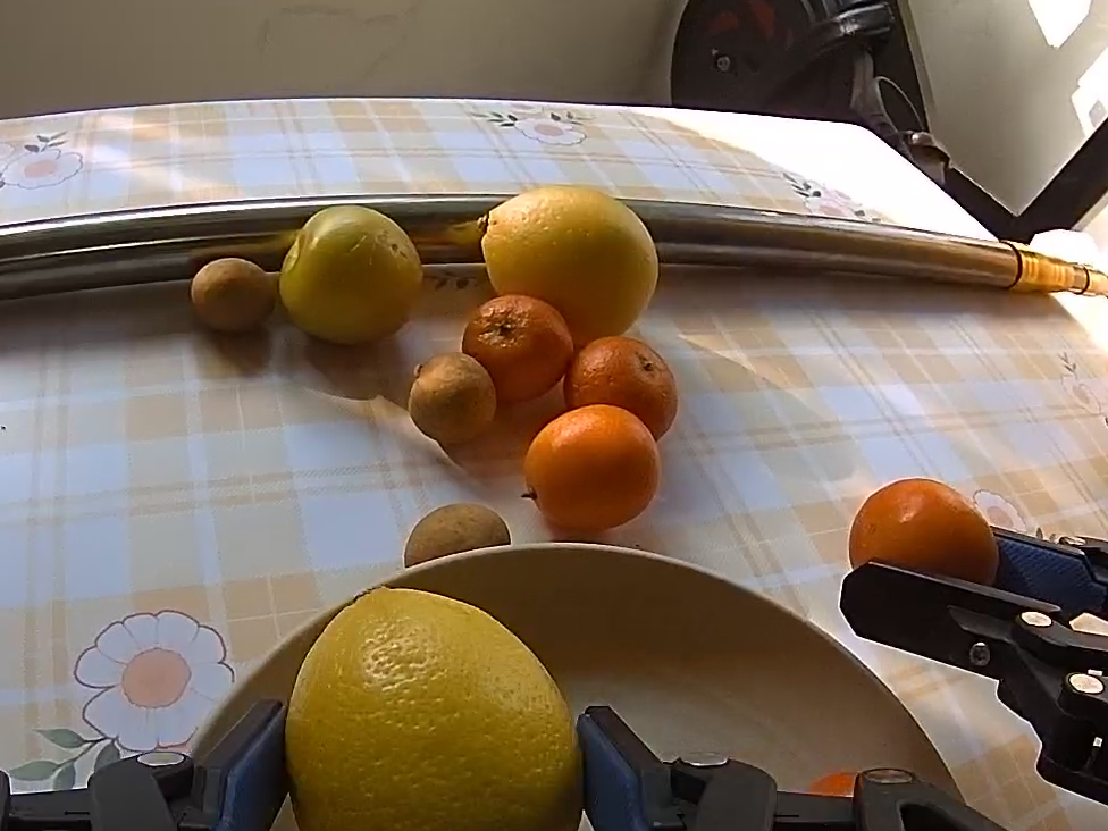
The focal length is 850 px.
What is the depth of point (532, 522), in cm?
25.1
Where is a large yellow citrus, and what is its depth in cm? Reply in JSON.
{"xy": [571, 258], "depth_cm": 27.2}
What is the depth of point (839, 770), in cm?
20.0
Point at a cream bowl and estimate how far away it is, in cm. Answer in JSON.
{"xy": [685, 651], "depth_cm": 21.4}
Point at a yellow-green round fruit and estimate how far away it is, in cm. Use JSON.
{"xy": [350, 273], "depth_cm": 26.0}
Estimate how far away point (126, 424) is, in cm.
24.8
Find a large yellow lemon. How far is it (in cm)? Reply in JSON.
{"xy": [435, 758], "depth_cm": 11.6}
